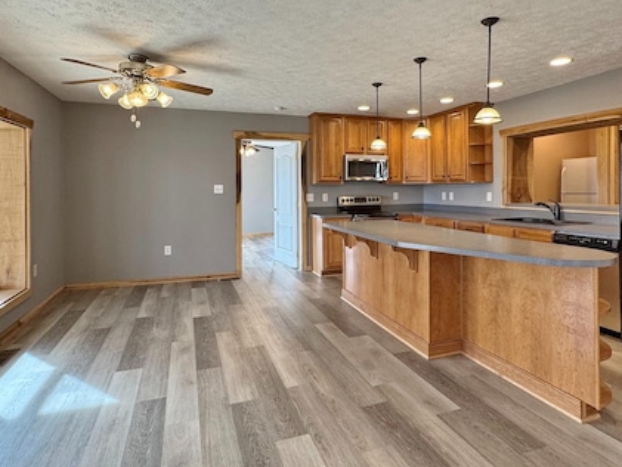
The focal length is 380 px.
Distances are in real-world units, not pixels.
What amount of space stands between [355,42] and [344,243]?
2156mm

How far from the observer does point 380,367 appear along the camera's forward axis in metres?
2.77

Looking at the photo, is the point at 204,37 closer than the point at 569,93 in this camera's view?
Yes

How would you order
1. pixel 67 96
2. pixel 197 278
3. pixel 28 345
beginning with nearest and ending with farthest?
pixel 28 345
pixel 67 96
pixel 197 278

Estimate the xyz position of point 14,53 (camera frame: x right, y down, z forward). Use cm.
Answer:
(-239, -147, 309)

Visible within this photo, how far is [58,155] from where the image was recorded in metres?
4.67

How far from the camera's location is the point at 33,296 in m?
4.02

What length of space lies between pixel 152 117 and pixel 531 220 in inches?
194

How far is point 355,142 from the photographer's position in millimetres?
5733

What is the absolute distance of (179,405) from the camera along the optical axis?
2.37 metres

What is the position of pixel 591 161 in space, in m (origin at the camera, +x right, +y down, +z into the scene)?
(3.86, -1.00, 4.98)

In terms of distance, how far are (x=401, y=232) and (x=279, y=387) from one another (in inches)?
56.4

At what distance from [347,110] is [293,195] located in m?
1.60

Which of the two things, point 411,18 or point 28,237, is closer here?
point 411,18

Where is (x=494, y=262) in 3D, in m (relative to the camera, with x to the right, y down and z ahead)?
(1.26, 0.18, 2.59)

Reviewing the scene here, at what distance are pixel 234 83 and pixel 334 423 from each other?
3.25 meters

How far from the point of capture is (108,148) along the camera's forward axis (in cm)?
499

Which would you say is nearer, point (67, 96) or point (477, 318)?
point (477, 318)

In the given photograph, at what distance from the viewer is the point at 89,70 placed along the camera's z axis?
364 cm

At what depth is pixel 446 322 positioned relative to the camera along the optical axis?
2907 millimetres

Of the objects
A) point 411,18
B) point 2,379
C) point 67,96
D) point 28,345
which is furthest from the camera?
point 67,96

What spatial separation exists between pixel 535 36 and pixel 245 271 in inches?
187

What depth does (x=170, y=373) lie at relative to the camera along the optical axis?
278cm
